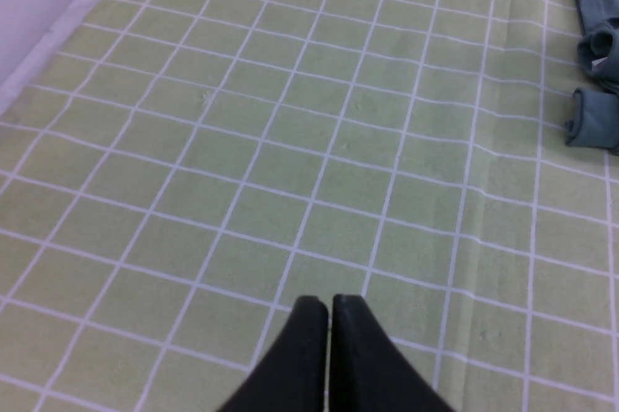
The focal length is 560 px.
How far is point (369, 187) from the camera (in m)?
0.371
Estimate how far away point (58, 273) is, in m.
0.324
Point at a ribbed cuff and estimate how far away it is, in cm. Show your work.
Pixel: (595, 130)
Edge pixels: (593, 146), (597, 91)
Size in the image = sqrt((597 - 593)**2 + (146 - 91)**2) = 55 px
True size ~ 3.9 cm
Depth = focal length * true size / size in the image = 560 * 3.9 / 55 = 39.7 cm
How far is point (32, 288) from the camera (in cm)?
31.8
